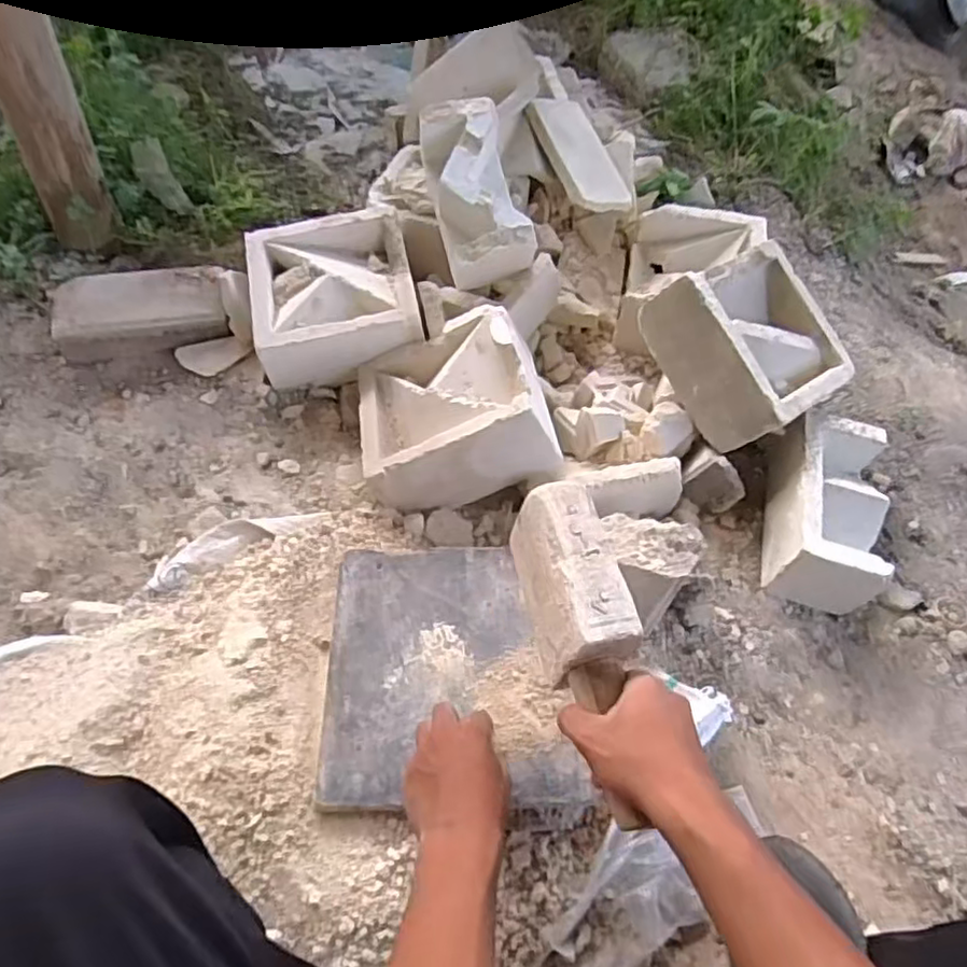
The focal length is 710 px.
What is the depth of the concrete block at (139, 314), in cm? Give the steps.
Edge pixels: (50, 324), (221, 301)
True size parallel to the image plane: about 22.8 cm
Size in the image = sqrt((221 - 50)^2 + (324 - 301)^2) = 173 px
Distance from the camera = focal length * true size / size in the image = 710 * 22.8 / 173 = 93.6 cm
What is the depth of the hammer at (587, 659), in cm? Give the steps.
Edge pixels: (534, 489), (646, 826)
True size parallel to the image plane: about 26.7 cm
Size in the image = sqrt((646 - 534)^2 + (826 - 489)^2) = 355 px
Distance from the camera = focal length * true size / size in the image = 710 * 26.7 / 355 = 53.4 cm
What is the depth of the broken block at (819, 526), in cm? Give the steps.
Edge pixels: (828, 415), (827, 613)
True size parallel to the image plane: about 22.7 cm
Size in the image = sqrt((828 - 827)^2 + (613 - 415)^2) = 198 px
Distance from the camera = focal length * true size / size in the image = 710 * 22.7 / 198 = 81.4 cm
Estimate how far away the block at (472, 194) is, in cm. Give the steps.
Edge pixels: (453, 101), (502, 280)
True size parallel to the image plane: about 23.9 cm
Size in the image = sqrt((502 - 453)^2 + (280 - 101)^2) = 186 px
Distance from the camera = focal length * true size / size in the image = 710 * 23.9 / 186 = 91.2 cm
